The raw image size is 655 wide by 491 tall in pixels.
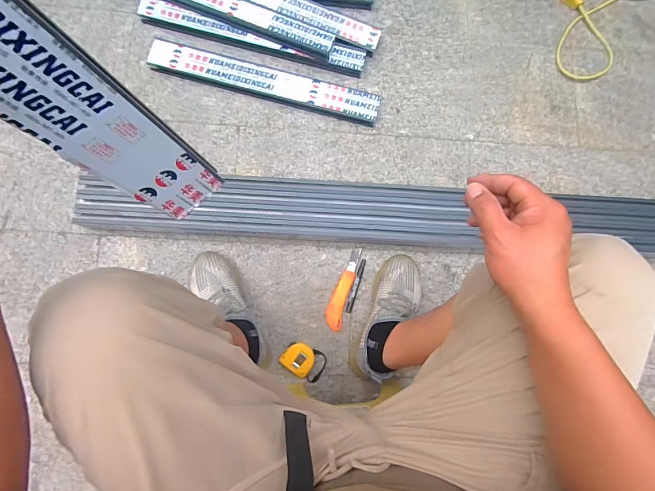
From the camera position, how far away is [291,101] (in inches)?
36.38

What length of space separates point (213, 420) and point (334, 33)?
0.923 metres

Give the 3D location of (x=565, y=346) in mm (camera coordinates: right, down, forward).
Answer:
(212, 90, 321)

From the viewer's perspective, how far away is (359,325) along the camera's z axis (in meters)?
0.841

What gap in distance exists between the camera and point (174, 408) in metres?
0.321

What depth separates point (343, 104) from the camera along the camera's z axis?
0.913 meters

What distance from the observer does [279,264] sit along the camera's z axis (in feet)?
2.813

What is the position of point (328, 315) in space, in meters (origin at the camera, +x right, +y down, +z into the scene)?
(0.001, 0.162, 0.831)

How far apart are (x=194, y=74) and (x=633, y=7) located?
127.4 centimetres

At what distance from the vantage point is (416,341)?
62.1cm

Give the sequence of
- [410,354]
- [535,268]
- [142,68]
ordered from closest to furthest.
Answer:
[535,268] → [410,354] → [142,68]

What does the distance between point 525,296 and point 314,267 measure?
56.5 centimetres

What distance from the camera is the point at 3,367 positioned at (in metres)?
0.279

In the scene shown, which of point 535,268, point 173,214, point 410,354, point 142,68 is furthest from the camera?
point 142,68

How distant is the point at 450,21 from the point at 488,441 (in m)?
1.049

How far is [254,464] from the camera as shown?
0.365 meters

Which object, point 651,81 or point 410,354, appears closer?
point 410,354

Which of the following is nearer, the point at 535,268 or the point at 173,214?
the point at 535,268

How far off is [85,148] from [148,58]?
74.4 cm

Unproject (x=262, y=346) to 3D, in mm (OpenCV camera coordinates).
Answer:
(-142, 222, 791)

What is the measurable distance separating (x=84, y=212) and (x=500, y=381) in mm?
887

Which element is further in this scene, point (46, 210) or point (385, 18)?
point (385, 18)

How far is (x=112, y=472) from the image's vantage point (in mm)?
312
